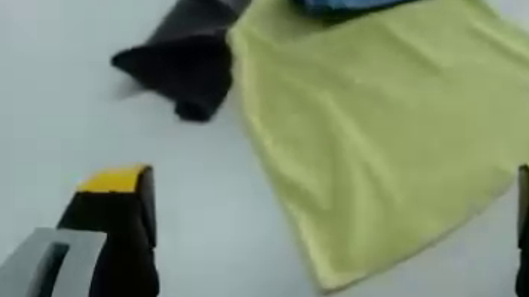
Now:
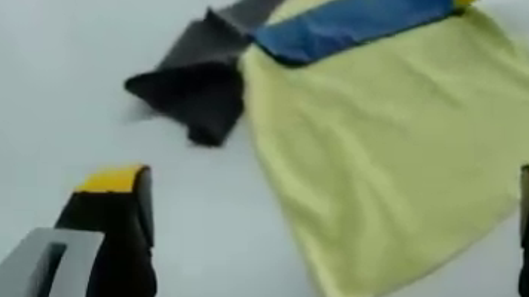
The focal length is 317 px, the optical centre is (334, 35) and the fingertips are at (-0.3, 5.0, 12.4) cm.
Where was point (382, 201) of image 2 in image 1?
[373, 176]
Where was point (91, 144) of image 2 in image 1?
[80, 123]
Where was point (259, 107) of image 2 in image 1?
[248, 81]
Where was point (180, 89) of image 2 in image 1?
[168, 64]
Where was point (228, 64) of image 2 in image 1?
[216, 38]
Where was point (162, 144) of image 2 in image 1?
[151, 120]
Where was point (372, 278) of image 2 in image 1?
[364, 255]
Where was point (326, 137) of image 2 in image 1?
[315, 111]
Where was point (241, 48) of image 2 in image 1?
[229, 22]
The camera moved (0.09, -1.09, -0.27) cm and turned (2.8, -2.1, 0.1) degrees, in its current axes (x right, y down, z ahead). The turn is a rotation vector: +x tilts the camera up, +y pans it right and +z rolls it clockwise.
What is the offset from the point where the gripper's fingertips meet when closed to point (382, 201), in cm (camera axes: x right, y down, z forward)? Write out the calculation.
Same point in image 1: (373, 176)
Lens distortion: too large to triangulate
Estimated depth ≈ 21.2 cm
Right of the camera ≈ 3.6 cm
Down from the camera ≈ 12.4 cm
Offset = (right, down, depth) - fingertips = (3.6, 12.4, 21.2) - (-0.3, 5.0, 12.4) = (3.9, 7.4, 8.8) cm
Would the fingertips close on that exact spot? no
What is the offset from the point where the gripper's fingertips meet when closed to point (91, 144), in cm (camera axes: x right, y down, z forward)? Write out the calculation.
Same point in image 1: (80, 123)
Lens distortion: too large to triangulate
Estimated depth ≈ 22.7 cm
Right of the camera ≈ -23.7 cm
Down from the camera ≈ 10.7 cm
Offset = (right, down, depth) - fingertips = (-23.7, 10.7, 22.7) - (-0.3, 5.0, 12.4) = (-23.4, 5.7, 10.3) cm
Would the fingertips close on that exact spot? no
